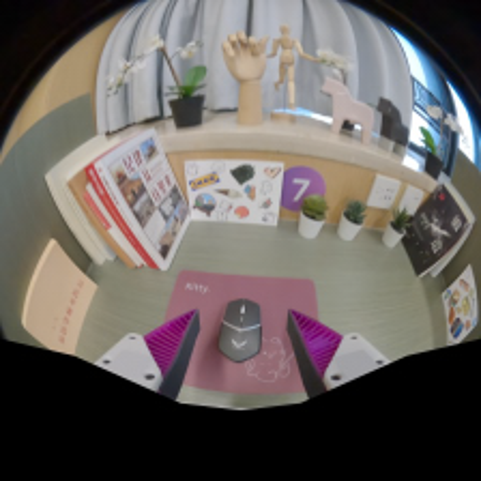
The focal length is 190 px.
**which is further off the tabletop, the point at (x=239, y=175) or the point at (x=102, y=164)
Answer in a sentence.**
The point at (x=102, y=164) is higher.

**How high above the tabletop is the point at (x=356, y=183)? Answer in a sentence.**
It's 12.8 cm up.

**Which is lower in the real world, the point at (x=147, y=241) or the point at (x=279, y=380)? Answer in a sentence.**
The point at (x=279, y=380) is lower.

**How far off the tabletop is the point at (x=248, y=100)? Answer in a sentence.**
It's 27.3 cm up.

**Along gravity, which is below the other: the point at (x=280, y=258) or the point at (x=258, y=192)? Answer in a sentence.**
The point at (x=280, y=258) is lower.

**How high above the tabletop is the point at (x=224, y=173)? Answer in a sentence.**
Its height is 12.0 cm.

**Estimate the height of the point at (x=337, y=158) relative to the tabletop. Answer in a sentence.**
Its height is 17.8 cm.

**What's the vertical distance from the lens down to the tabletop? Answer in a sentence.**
It's 30.4 cm up.

